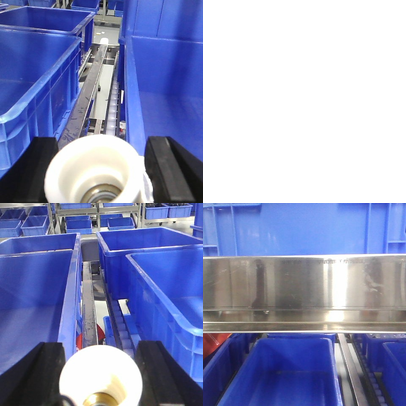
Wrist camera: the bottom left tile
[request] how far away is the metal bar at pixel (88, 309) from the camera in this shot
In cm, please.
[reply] Its depth is about 65.4 cm.
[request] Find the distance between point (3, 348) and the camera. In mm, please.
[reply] The depth is 503 mm.
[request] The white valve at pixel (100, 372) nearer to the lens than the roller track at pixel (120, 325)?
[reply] yes
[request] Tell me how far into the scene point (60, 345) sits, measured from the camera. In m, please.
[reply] 0.113 m, roughly.
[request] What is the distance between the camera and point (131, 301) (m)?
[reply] The camera is 0.627 m from point (131, 301).
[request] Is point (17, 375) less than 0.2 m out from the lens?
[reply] yes
